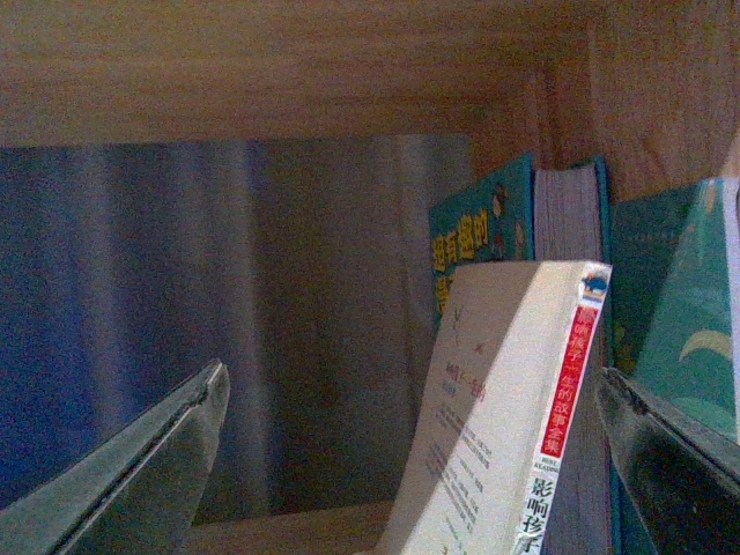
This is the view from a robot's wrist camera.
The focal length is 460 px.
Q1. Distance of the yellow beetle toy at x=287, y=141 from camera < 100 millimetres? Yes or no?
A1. not in the image

